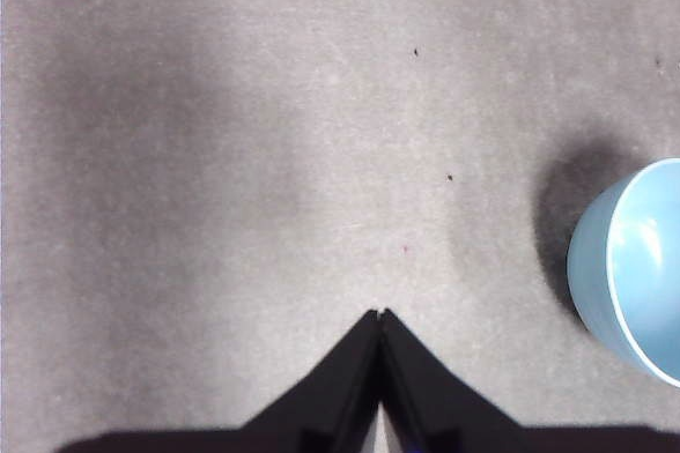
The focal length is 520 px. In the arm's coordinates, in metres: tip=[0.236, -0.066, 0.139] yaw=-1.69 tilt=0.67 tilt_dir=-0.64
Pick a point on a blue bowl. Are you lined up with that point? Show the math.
Blue bowl: at (653, 253)
Going straight down, the gripper lands at: (278, 340)
Offset right in the picture ≈ 0.236 m
Offset up in the picture ≈ 0.052 m
Picture right, in the arm's axes = (cos(yaw), sin(yaw)) = (cos(-1.69), sin(-1.69)) = (-0.119, -0.993)
Picture up, in the arm's axes = (-sin(yaw), cos(yaw)) = (0.993, -0.119)
Move = offset right × picture right + offset up × picture up = 0.236 × (-0.119, -0.993) + 0.052 × (0.993, -0.119) = (0.024, -0.241) m
Target = tip + move = (0.236, -0.066) + (0.024, -0.241) = (0.260, -0.307) m
Distance to move = √(0.024² + (-0.241)²) = 0.242 m
Lined up (within 0.02 m)? 0.242 ≥ 0.02, so no
